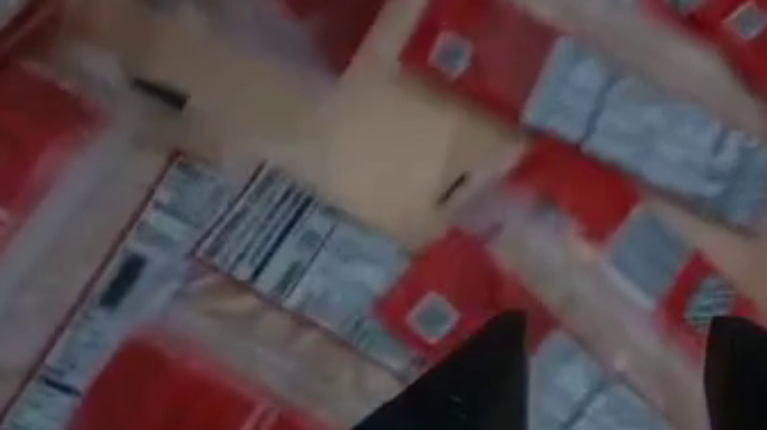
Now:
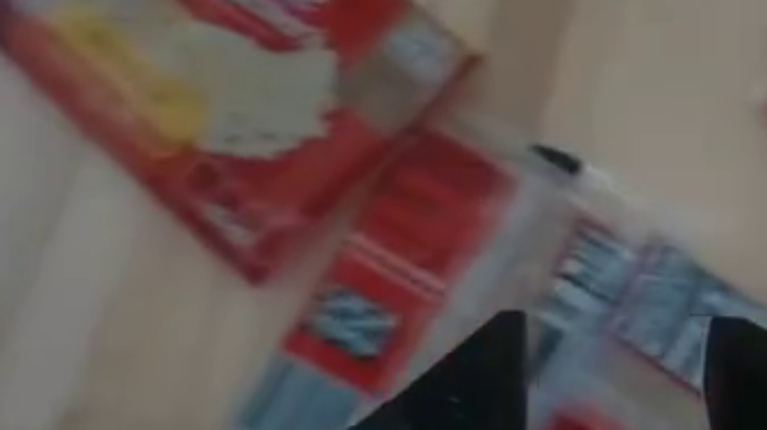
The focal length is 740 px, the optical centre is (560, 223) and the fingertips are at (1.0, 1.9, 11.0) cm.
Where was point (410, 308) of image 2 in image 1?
out of view
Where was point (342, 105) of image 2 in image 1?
out of view
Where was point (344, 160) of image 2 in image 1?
out of view
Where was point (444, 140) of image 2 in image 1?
[26, 74]
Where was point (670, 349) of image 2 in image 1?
[262, 271]
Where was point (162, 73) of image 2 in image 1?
out of view
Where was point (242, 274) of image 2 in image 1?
out of view
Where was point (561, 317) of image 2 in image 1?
[146, 244]
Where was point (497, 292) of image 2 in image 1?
[76, 222]
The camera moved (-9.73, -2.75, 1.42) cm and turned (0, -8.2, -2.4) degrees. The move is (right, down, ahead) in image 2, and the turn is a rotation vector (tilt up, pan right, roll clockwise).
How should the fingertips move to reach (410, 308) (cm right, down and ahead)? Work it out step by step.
Match in image 1: out of view, so can't triangulate
Depth by eye ≈ 22.8 cm
Right of the camera = (x - centre x) * depth / focal length = (410 - 560) * 22.8 / 740 = -4.6 cm
Down from the camera = (y - centre y) * depth / focal length = (308 - 223) * 22.8 / 740 = 2.6 cm
Offset = (right, down, depth) - fingertips = (-4.6, 2.6, 22.8) - (1.0, 1.9, 11.0) = (-5.6, 0.7, 11.8) cm
Would closing now pinch that exact spot? no
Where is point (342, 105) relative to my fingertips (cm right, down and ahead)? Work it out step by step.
Match in image 1: out of view, so can't triangulate
Depth by eye ≈ 23.6 cm
Right of the camera = (x - centre x) * depth / focal length = (342 - 560) * 23.6 / 740 = -7.0 cm
Down from the camera = (y - centre y) * depth / focal length = (105 - 223) * 23.6 / 740 = -3.8 cm
Offset = (right, down, depth) - fingertips = (-7.0, -3.8, 23.6) - (1.0, 1.9, 11.0) = (-8.0, -5.7, 12.6) cm
Would closing now pinch that exact spot? no
